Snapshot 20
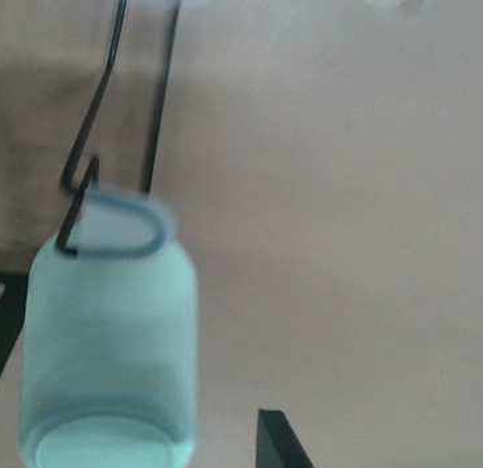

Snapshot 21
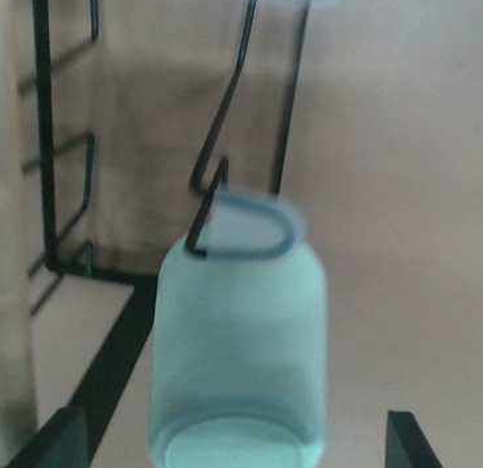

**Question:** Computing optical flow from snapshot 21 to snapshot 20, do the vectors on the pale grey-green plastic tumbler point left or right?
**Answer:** left

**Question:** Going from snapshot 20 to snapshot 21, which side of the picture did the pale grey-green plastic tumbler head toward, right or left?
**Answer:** right

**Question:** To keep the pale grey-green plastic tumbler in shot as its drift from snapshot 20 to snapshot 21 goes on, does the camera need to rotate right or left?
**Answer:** right

